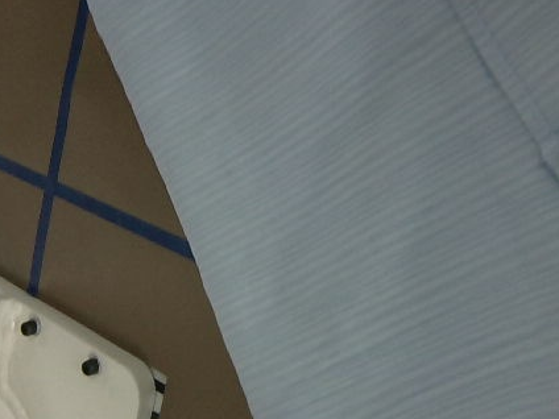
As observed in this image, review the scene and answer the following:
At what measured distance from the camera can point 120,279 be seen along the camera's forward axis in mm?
382

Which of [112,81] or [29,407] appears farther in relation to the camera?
[29,407]

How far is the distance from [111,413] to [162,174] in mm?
153

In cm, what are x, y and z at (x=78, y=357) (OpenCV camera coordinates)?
(-12.7, 9.4, 38.9)

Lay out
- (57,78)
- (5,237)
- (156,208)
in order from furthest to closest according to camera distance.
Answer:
(5,237)
(57,78)
(156,208)

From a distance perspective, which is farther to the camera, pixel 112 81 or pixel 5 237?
pixel 5 237

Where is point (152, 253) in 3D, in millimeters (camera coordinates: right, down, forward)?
(-76, 26, 367)

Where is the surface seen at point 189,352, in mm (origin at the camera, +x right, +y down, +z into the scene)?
(-53, 84, 359)

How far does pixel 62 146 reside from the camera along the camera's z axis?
39.4cm

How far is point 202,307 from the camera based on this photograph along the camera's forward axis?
1.156 feet

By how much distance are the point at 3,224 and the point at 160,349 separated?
0.15 m

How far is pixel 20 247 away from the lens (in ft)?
1.39

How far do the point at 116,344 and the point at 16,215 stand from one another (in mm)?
119

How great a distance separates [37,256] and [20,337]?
57 millimetres

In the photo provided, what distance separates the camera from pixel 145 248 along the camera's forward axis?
1.211ft

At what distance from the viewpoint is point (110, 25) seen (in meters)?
0.37

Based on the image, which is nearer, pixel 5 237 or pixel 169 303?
pixel 169 303

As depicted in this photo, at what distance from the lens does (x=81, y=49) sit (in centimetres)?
38.1

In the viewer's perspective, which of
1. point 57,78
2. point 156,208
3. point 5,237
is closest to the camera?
point 156,208

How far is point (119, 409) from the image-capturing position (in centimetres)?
37.6

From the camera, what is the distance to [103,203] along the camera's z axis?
15.04 inches

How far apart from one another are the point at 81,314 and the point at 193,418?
103 millimetres

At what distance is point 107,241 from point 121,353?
2.74 inches
